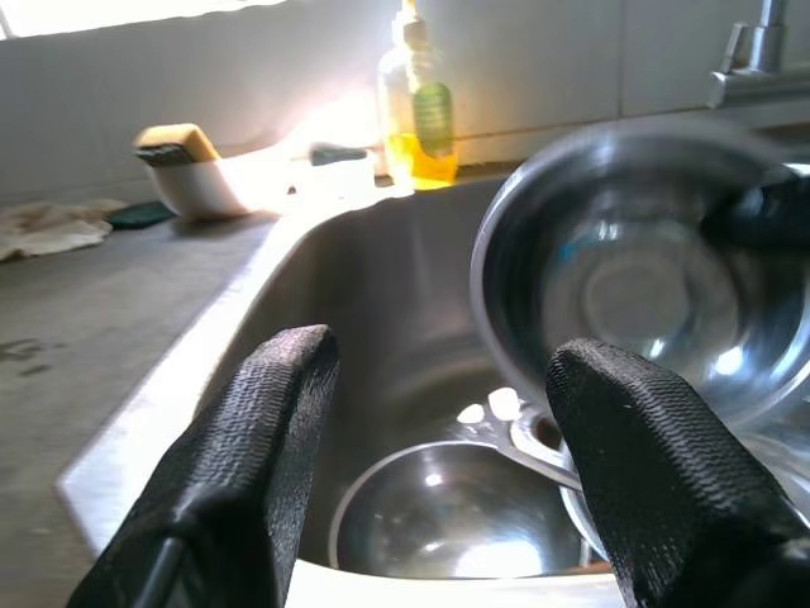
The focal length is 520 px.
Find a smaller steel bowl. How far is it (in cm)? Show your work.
Position in the image: (443, 526)
Opposite edges: (346, 512), (565, 512)
Size in the image = 565 - 346 = 219 px
True size ≈ 13.4 cm
Distance from the camera = focal length · true size / size in the image = 520 · 13.4 / 219 = 31.8 cm
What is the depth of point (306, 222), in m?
0.449
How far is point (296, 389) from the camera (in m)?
0.072
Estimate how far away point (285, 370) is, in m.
0.075
